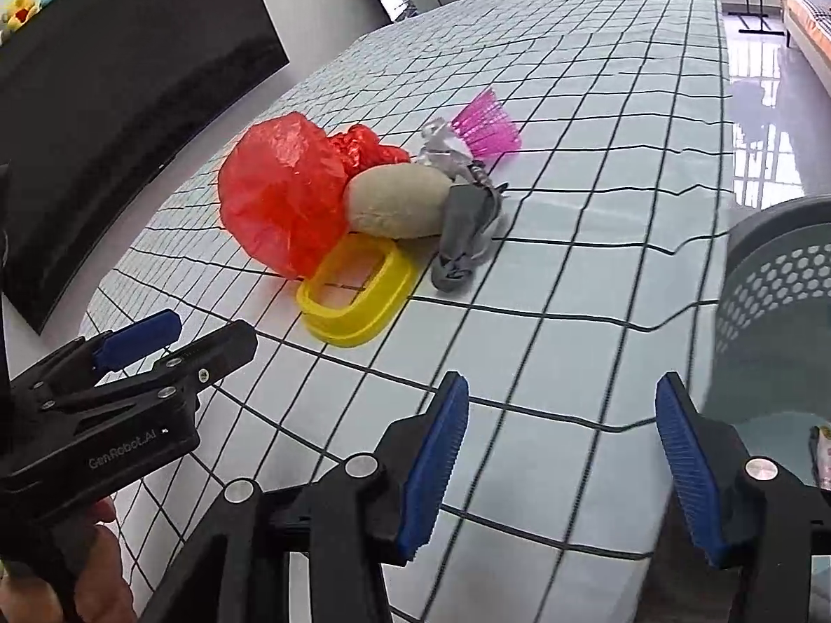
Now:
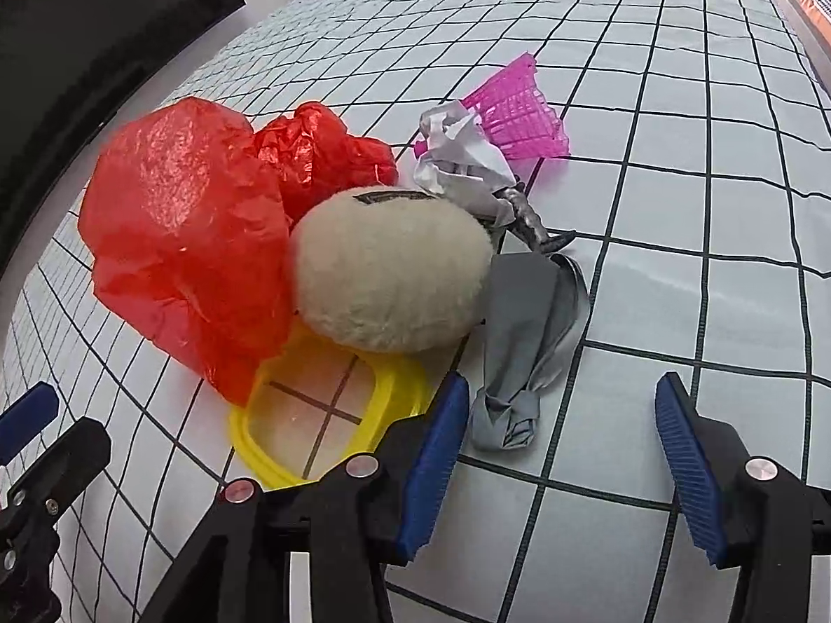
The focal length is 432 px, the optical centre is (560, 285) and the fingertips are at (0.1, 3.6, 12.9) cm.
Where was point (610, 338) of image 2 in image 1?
[522, 235]
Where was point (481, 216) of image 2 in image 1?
[449, 174]
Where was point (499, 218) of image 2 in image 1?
[461, 176]
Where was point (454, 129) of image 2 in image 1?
[436, 131]
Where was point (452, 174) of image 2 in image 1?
[435, 154]
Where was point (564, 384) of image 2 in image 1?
[490, 261]
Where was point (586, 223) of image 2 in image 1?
[521, 183]
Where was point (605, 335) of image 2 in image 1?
[519, 234]
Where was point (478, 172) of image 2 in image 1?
[450, 153]
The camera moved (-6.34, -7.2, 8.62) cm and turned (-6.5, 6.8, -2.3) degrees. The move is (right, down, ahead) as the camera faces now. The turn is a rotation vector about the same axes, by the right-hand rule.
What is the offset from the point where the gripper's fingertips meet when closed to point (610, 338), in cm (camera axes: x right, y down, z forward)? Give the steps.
In image 1: (522, 235)
Lens distortion: small
With the camera's turn undone = (522, 235) rotated by (6.5, -6.8, 2.3) degrees = (471, 180)
Disparity in y = 180 - 338 = -158 px
Pixels from centre = 180 - 285 = -105 px
Depth = (focal length · move down - pixels from centre · move ahead) / disparity = (432 · (-7.2) - (-105) · 8.62) / (-158) = (-3110.4 - (-905.1)) / (-158) = -2205.3 / (-158) = 14.0 cm
Right of the camera = (x - centre x) · depth / focal length = (610 - 560) · 14.0 / 432 = 1.6 cm
Down from the camera = (y - centre y) · depth / focal length = (338 - 285) · 14.0 / 432 = 1.7 cm
Offset = (right, down, depth) - fingertips = (1.6, 1.7, 14.0) - (0.1, 3.6, 12.9) = (1.5, -1.9, 1.1) cm
Would the fingertips close on that exact spot? maybe
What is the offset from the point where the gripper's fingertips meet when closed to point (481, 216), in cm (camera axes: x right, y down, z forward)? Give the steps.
In image 1: (449, 174)
Lens distortion: too large to triangulate
Depth by eye ≈ 14.1 cm
Right of the camera = (x - centre x) · depth / focal length = (481 - 560) · 14.1 / 432 = -2.6 cm
Down from the camera = (y - centre y) · depth / focal length = (216 - 285) · 14.1 / 432 = -2.3 cm
Offset = (right, down, depth) - fingertips = (-2.6, -2.3, 14.1) - (0.1, 3.6, 12.9) = (-2.7, -5.9, 1.2) cm
Would the fingertips close on that exact spot? no
